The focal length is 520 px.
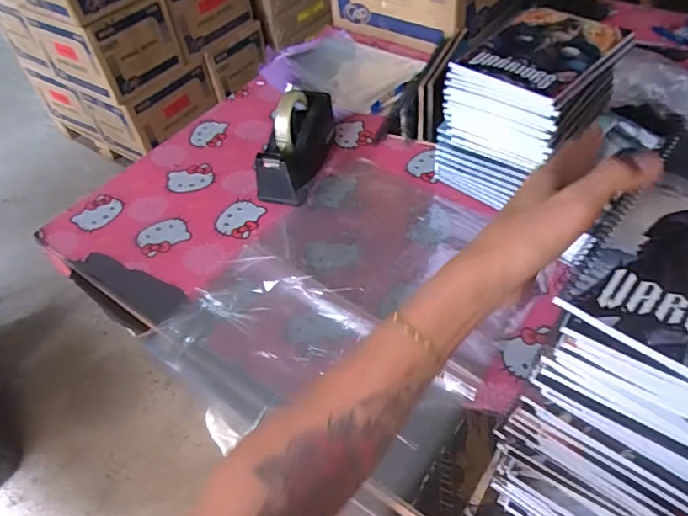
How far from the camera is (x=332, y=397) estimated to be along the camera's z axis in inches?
12.58

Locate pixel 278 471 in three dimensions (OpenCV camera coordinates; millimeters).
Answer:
(-38, 124, 305)

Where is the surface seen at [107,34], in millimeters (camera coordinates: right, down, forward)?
(-918, -869, 2046)

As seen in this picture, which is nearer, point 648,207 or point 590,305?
point 590,305

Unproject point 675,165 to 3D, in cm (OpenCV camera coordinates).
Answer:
(24.0, -6.7, 37.5)

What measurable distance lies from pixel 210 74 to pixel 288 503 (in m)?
2.474

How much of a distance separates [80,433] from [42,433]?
143 millimetres

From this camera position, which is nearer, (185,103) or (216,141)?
(216,141)

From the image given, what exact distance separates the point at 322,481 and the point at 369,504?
0.927 ft

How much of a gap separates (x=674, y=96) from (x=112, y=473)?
1696mm

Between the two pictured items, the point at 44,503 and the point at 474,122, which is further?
the point at 44,503

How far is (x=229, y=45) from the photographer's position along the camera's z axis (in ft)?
8.327

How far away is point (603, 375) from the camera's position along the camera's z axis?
0.319 m

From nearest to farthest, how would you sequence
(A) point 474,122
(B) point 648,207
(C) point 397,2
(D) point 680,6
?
(B) point 648,207
(A) point 474,122
(C) point 397,2
(D) point 680,6

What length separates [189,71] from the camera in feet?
7.833

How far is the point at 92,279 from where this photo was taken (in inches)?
32.16

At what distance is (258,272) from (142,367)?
1177 millimetres

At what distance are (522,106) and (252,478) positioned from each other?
54.0 cm

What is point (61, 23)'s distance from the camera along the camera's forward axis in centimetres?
227.3

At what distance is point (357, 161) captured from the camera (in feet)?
3.079

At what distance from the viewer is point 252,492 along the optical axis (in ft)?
0.996

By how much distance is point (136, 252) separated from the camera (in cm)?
83.6

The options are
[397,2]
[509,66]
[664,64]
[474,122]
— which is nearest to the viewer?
[509,66]
